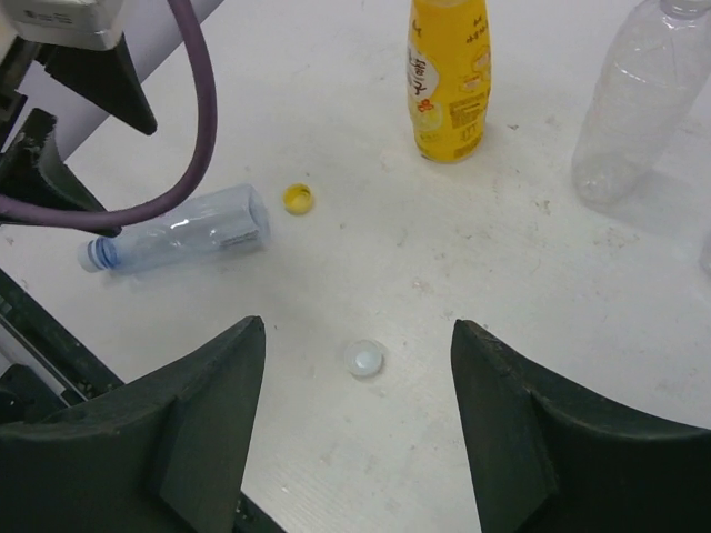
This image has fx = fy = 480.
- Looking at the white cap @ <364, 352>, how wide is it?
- 3.3 centimetres.
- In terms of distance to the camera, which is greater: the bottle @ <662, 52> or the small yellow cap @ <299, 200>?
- The small yellow cap.
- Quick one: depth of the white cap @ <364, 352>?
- 41.1 centimetres.
